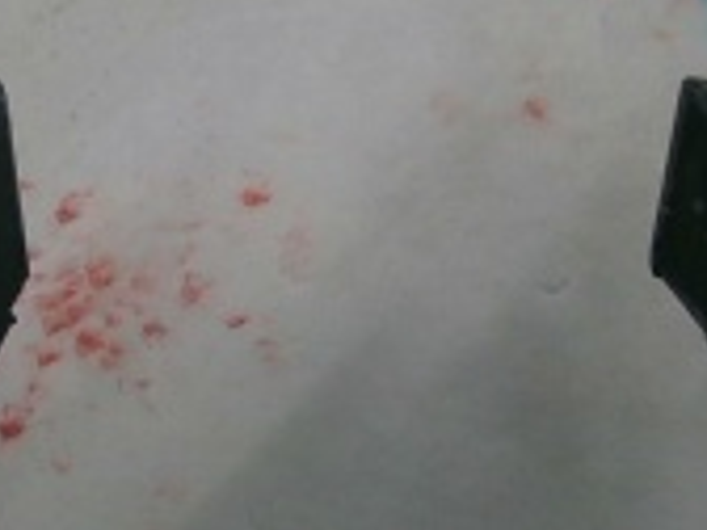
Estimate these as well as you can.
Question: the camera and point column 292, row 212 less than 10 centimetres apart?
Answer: No

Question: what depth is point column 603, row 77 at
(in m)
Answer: Somewhere near 0.141 metres.

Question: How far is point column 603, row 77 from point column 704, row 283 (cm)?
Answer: About 5.0 centimetres, straight-line.

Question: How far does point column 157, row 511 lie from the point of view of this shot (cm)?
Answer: The camera is 12.6 centimetres from point column 157, row 511.

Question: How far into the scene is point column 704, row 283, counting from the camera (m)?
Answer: Its depth is about 0.102 metres.

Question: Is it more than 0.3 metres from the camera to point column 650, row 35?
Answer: No

